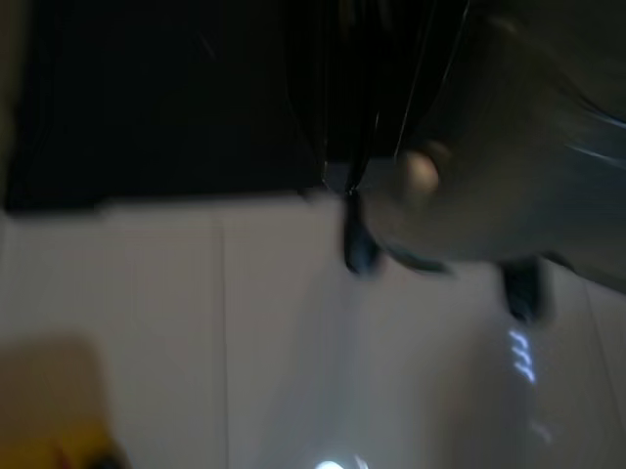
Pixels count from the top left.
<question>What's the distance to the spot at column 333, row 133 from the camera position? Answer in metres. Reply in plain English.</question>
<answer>Roughly 0.079 metres from the viewpoint.</answer>
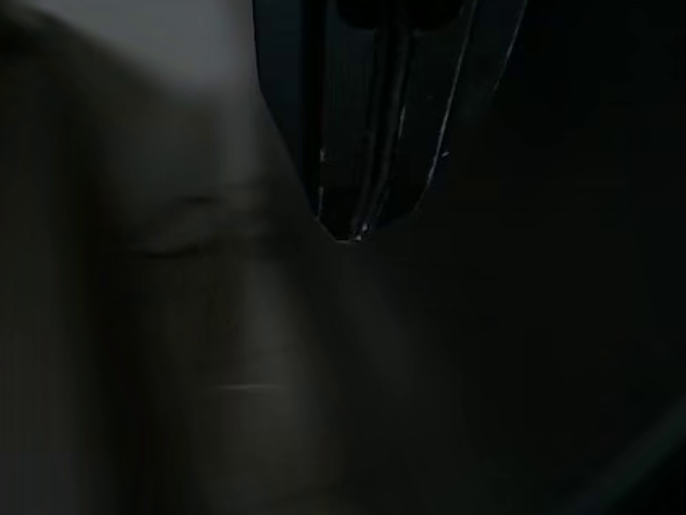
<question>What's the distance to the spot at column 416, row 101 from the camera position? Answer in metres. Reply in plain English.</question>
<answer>Roughly 0.081 metres from the viewpoint.</answer>
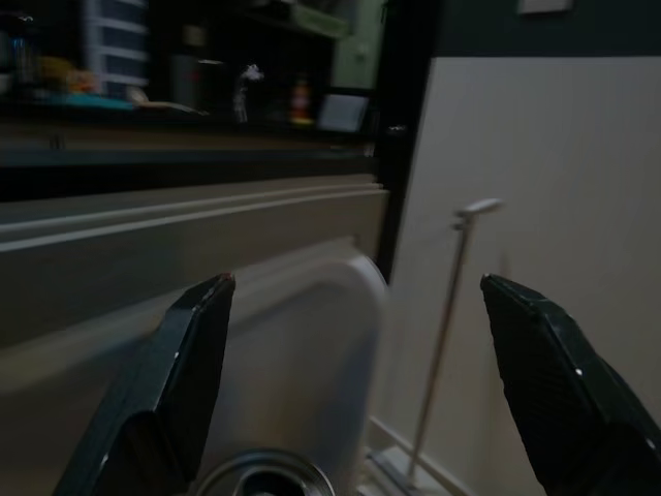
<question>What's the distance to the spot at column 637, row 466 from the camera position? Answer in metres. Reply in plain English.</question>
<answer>Roughly 0.064 metres from the viewpoint.</answer>
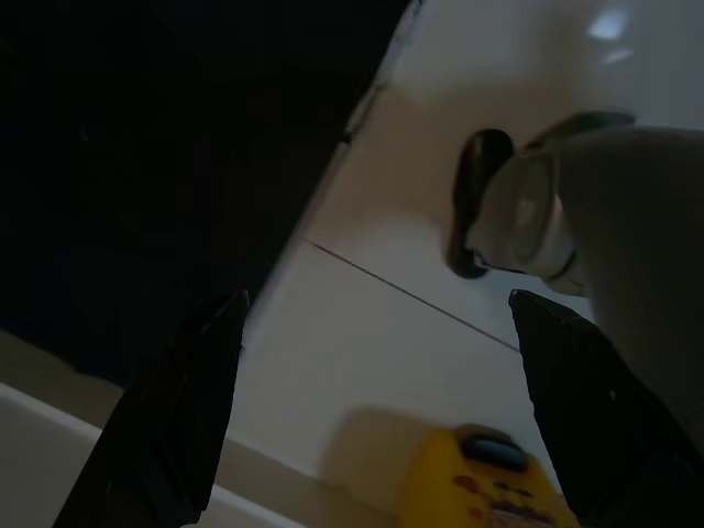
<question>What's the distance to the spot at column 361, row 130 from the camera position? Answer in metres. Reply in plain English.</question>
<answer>Roughly 0.561 metres from the viewpoint.</answer>
